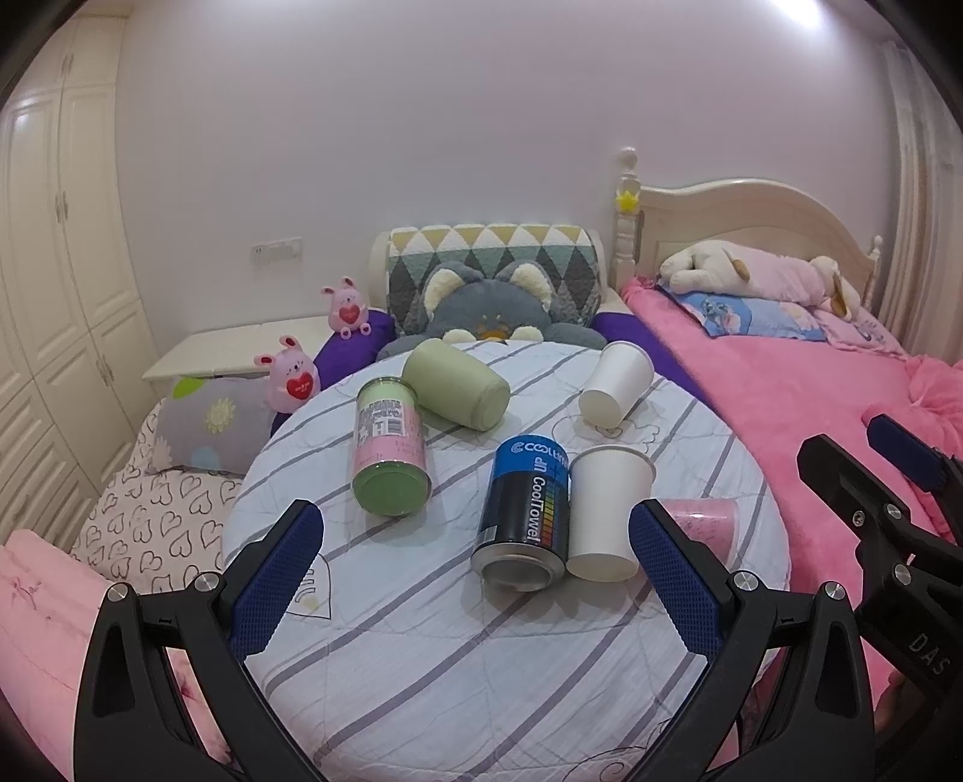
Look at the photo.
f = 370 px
Someone ordered these by distance from the lens, farthest first: the grey cat plush, then the blue CoolTowel can seen at (x=527, y=518). Is that wrong or correct?
correct
A crop window is centered on the pink-green can seen at (x=392, y=458). To re-center it on the white paper cup seen at (x=608, y=512), which way should it slide, right or left?
right
Cropping slivers off the image's upper edge, which object is lost sooner, the grey cat plush or the pink-green can seen at (x=392, y=458)?
the grey cat plush
Would a camera move just long enough to touch the pink-green can seen at (x=392, y=458) be too short to touch the grey cat plush?
yes
In a depth visualization where nearer surfaces are drawn brighter, which would appear darker, the white paper cup seen at (x=608, y=512) or the green cup seen at (x=455, y=391)?
the green cup
A tray lid slides in from the camera's right side. Which is hidden first: the white paper cup seen at (x=608, y=512) or the green cup seen at (x=455, y=391)?
the white paper cup
